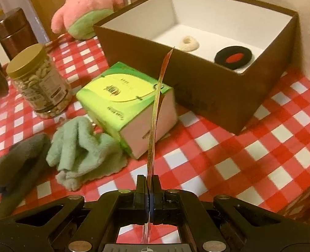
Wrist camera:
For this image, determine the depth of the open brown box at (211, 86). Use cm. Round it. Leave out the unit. 30
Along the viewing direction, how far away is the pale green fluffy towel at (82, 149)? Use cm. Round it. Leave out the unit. 32
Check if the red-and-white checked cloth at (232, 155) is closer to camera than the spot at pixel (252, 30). yes
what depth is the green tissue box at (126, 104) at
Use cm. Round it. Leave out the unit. 31
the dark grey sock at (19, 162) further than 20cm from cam yes
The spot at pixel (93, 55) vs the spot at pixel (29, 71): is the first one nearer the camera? no
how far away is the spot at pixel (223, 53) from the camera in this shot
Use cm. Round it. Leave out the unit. 45
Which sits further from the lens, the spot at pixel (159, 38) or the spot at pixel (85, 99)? spot at pixel (159, 38)
